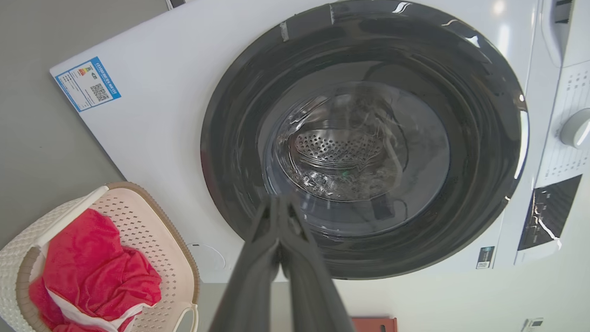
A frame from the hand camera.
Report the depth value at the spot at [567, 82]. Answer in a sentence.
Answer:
From where the picture was taken, the spot at [567, 82] is about 43.5 cm away.
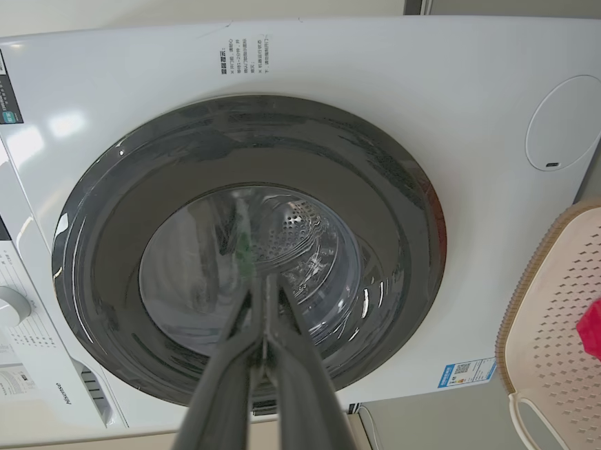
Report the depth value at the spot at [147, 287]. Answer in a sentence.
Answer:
From where the picture was taken, the spot at [147, 287] is about 45.8 cm away.
